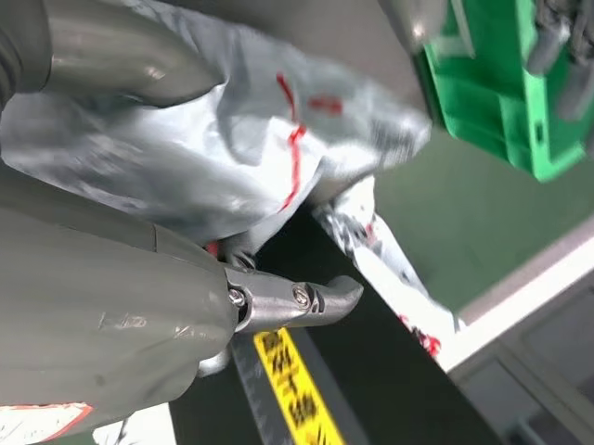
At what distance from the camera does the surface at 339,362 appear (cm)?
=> About 20.2 centimeters.
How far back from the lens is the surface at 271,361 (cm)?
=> About 22.1 centimeters.
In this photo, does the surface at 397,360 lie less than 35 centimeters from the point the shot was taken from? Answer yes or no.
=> Yes.
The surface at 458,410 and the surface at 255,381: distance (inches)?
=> About 4.1 inches.
